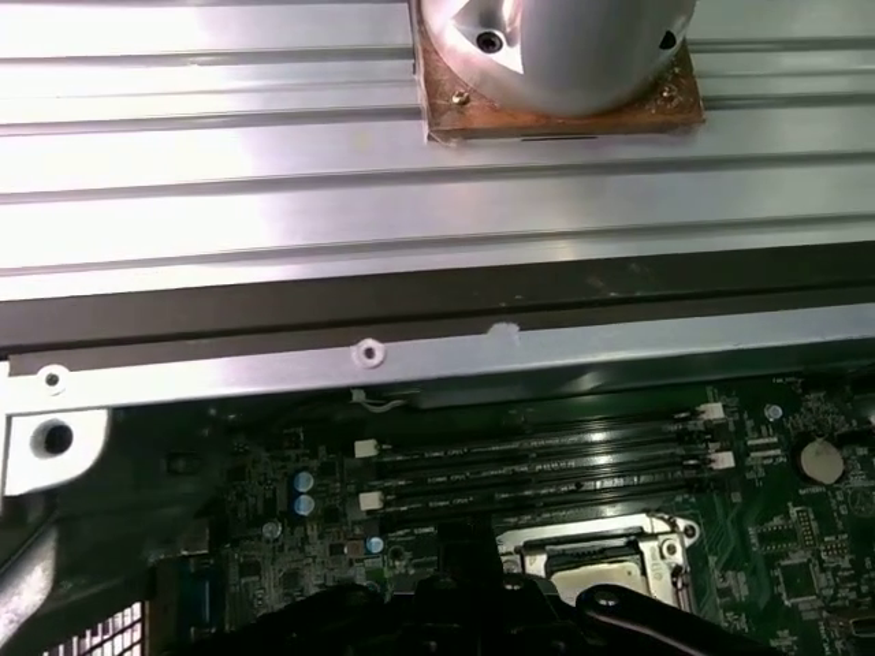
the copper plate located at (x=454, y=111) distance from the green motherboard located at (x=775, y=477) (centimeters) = 23.8
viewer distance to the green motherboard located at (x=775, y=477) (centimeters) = 24.3
